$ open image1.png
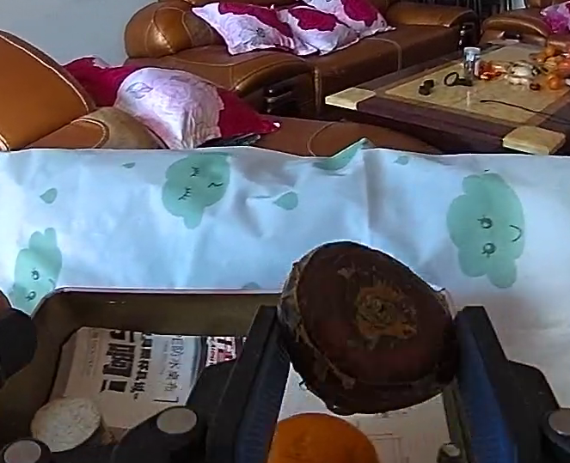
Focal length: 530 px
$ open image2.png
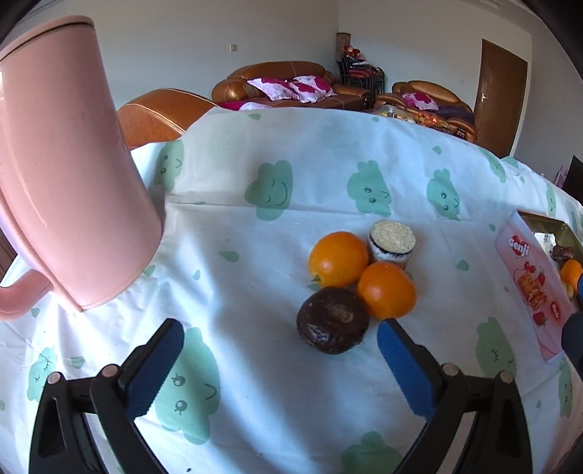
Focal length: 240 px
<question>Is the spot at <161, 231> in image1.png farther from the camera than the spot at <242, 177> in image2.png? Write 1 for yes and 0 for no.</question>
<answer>1</answer>
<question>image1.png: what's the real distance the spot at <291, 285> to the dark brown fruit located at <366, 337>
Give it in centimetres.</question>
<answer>2.0</answer>
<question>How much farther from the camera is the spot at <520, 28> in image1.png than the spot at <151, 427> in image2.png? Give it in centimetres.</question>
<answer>289.7</answer>
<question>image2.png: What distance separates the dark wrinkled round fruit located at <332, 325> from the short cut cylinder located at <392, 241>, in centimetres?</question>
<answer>7.1</answer>
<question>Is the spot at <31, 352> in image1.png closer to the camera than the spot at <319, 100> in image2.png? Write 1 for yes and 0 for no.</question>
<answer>1</answer>
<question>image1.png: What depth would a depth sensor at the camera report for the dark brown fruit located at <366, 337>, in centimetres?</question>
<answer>10.5</answer>
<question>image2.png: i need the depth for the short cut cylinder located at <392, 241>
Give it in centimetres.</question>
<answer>14.5</answer>
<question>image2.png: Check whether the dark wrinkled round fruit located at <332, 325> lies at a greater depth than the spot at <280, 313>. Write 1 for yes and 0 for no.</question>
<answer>0</answer>
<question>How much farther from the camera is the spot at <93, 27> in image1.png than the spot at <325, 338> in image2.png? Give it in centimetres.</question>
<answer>231.2</answer>
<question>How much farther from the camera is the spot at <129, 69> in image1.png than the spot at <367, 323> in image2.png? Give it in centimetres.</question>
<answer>135.3</answer>
